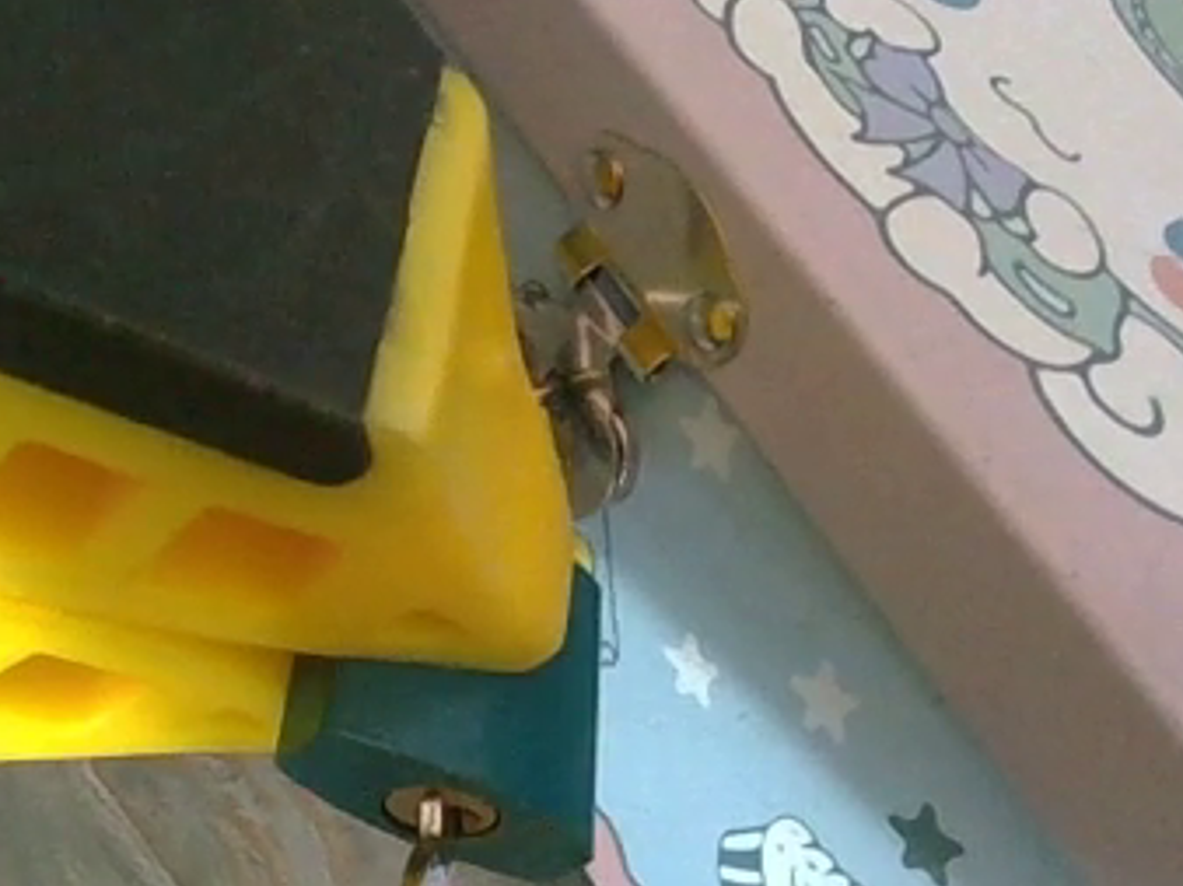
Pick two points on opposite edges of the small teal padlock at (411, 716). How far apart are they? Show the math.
Physical size ≈ 2.3 cm
Edges: (283, 712), (598, 724)
Size in the image = √((598 − 283)² + (724 − 712)²) = 315 px
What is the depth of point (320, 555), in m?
0.08
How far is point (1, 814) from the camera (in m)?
0.15
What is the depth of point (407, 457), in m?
0.07
